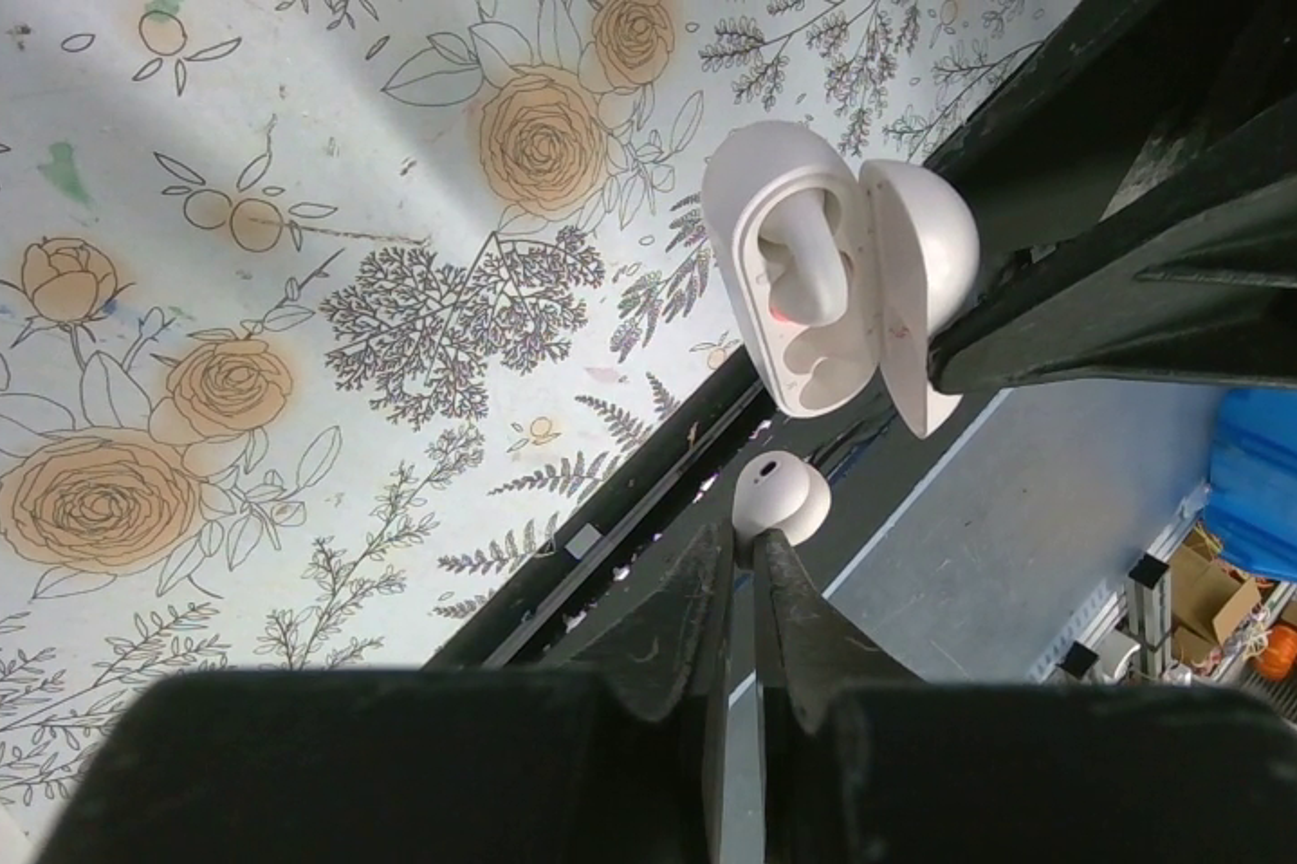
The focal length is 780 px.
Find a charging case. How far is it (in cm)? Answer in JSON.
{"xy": [893, 215], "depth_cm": 11.5}
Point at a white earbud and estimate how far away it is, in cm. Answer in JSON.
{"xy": [783, 500], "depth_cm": 13.7}
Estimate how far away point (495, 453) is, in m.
0.257
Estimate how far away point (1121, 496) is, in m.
0.630
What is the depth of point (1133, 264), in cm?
11.4
